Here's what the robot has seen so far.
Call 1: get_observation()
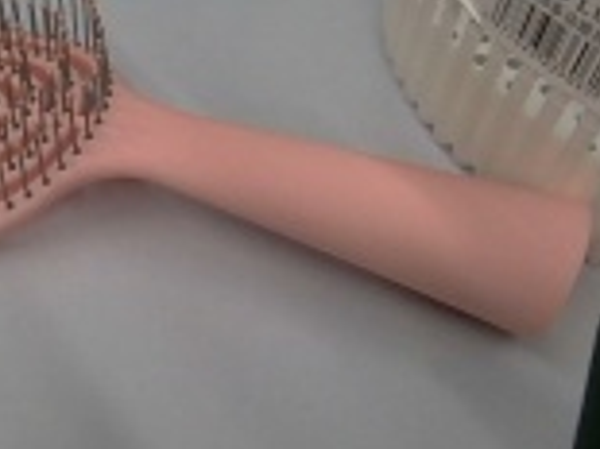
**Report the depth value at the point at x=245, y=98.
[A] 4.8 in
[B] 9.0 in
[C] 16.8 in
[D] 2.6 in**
[B]

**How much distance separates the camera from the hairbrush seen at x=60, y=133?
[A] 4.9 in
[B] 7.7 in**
[B]

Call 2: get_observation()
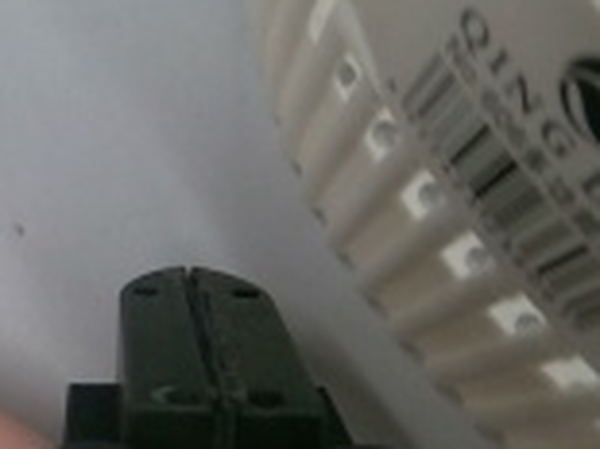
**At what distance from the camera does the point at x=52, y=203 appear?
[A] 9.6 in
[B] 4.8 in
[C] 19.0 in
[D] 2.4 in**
[B]

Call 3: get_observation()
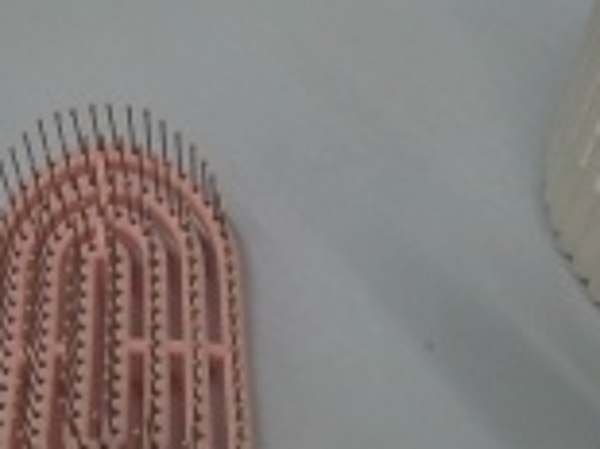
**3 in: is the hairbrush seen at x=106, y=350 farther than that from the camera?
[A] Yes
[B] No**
[A]

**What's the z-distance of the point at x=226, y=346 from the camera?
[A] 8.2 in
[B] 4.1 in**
[A]

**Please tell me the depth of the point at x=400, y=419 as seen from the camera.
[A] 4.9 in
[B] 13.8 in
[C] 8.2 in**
[C]

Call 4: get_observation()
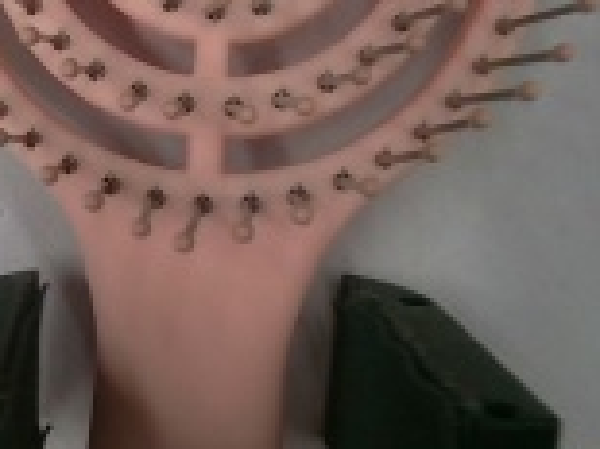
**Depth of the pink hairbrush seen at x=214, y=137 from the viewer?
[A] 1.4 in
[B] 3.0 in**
[B]

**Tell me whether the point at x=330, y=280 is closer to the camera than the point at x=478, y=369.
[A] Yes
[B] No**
[B]

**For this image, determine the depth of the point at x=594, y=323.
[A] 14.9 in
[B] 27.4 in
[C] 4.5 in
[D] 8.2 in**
[C]

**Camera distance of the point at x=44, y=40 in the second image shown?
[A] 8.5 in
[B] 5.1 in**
[B]

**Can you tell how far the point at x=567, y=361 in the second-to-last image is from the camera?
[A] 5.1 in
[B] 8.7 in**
[B]

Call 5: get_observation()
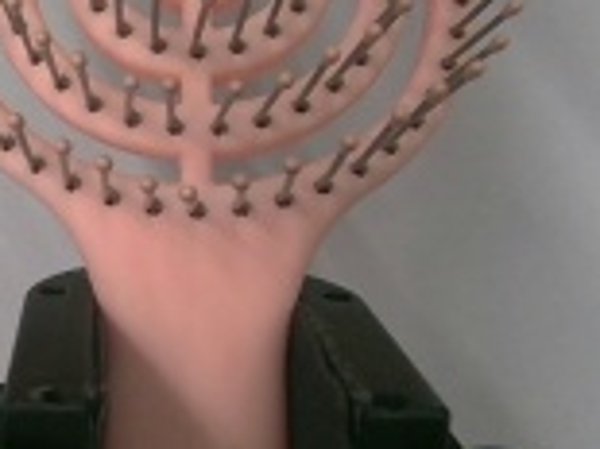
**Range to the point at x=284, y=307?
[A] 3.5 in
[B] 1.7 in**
[A]

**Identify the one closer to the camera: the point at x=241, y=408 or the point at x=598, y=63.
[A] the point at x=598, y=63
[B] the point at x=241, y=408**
[B]

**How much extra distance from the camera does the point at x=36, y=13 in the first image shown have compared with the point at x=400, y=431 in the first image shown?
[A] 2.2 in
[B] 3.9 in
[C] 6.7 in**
[A]

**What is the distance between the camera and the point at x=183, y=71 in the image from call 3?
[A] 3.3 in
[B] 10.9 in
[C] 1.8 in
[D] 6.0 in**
[B]

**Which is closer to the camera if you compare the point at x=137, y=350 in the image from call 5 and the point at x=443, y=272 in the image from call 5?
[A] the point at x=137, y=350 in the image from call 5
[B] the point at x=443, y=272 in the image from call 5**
[A]

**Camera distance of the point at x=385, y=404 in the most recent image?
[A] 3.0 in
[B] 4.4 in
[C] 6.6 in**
[A]

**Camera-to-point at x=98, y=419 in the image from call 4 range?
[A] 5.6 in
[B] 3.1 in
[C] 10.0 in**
[B]

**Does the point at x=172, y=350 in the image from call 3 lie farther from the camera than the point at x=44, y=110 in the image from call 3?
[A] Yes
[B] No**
[B]

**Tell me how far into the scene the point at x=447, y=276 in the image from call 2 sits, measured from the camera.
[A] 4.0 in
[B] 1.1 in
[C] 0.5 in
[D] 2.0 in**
[A]

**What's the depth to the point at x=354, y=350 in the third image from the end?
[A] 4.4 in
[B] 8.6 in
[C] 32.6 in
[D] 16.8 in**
[B]

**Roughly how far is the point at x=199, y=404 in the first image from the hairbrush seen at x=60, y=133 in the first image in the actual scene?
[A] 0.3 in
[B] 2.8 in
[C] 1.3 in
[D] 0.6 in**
[B]

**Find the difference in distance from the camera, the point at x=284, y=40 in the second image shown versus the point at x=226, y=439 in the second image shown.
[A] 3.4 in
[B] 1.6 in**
[B]

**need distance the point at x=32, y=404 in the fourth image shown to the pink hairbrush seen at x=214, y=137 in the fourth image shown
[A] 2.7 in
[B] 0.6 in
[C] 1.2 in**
[C]

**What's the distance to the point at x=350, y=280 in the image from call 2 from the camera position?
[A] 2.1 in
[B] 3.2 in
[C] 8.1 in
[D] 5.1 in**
[D]

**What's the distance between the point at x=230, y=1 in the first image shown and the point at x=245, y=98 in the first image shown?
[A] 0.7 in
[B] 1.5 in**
[B]

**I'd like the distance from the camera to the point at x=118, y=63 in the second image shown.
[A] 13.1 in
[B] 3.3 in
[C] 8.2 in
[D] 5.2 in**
[D]

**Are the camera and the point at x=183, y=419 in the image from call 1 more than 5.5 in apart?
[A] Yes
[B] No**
[A]

